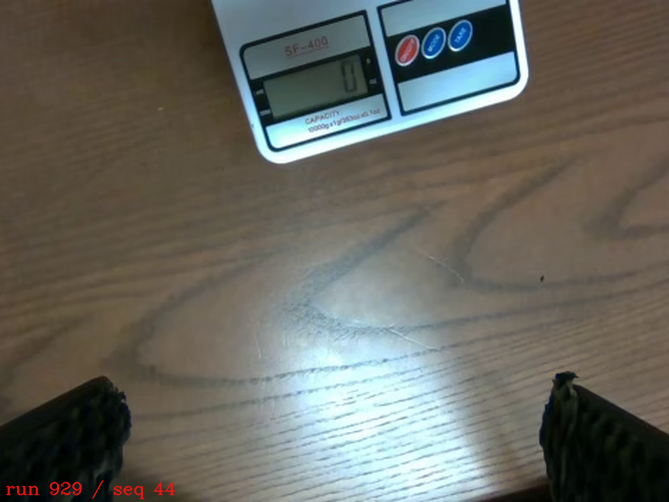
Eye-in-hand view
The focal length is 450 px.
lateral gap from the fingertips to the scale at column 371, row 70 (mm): 17 to the right
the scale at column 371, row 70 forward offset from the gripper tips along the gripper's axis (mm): 182
